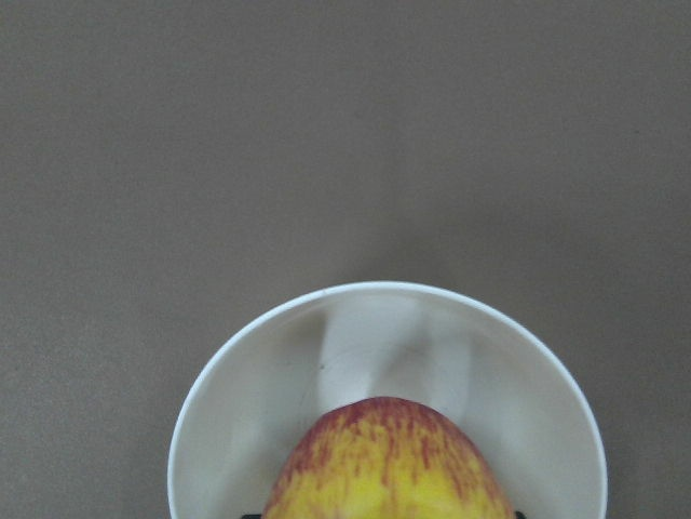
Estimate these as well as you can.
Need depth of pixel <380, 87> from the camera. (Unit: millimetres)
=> about 172mm
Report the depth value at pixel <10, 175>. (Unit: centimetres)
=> about 18.2cm
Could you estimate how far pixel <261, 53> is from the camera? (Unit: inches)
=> about 6.8in
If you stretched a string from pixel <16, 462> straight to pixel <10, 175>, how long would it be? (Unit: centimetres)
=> about 11.1cm
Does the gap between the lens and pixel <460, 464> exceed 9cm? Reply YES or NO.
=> YES
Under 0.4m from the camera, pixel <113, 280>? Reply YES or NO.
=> YES
